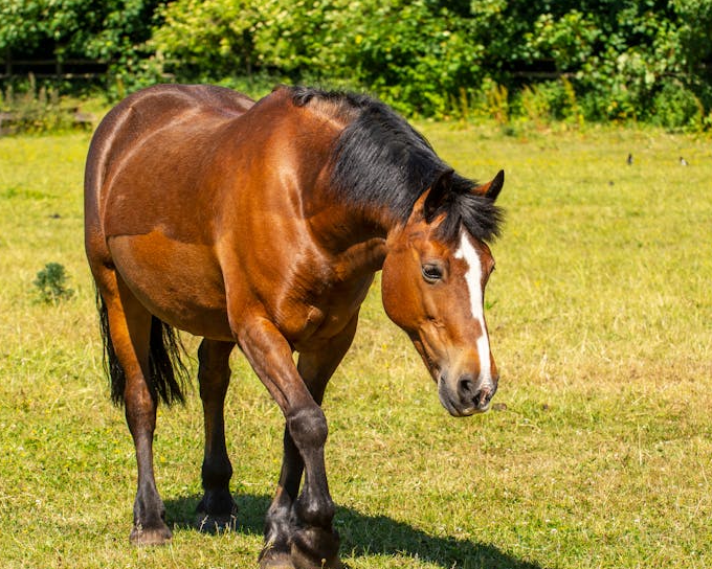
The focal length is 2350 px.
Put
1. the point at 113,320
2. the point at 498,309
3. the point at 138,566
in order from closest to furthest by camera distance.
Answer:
the point at 138,566, the point at 113,320, the point at 498,309

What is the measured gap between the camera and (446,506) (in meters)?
11.7

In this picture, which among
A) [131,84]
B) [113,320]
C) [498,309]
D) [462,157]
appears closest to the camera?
[113,320]

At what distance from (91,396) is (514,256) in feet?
29.1

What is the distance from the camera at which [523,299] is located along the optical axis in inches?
775

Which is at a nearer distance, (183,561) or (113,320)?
(183,561)

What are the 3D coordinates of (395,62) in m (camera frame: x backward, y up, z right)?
(-48.35, 4.58, 0.81)

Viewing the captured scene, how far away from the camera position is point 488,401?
26.7 feet

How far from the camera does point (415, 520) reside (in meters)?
11.4

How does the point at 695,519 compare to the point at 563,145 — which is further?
the point at 563,145

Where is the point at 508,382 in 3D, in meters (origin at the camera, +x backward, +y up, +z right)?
(-15.69, -0.66, 1.02)

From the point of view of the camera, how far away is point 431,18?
1877 inches

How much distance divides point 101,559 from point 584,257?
13163mm

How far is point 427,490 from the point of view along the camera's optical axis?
478 inches

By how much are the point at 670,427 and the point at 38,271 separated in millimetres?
9181

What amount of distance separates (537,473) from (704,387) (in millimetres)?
2843

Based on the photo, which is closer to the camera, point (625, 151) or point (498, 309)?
point (498, 309)

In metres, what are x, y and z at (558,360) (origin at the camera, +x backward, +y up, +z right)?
(-16.44, -0.53, 1.42)

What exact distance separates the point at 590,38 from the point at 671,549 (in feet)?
116

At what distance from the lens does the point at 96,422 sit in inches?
566

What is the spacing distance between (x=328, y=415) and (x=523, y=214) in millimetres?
13821

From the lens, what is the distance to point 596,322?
59.3 feet

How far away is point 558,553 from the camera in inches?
408
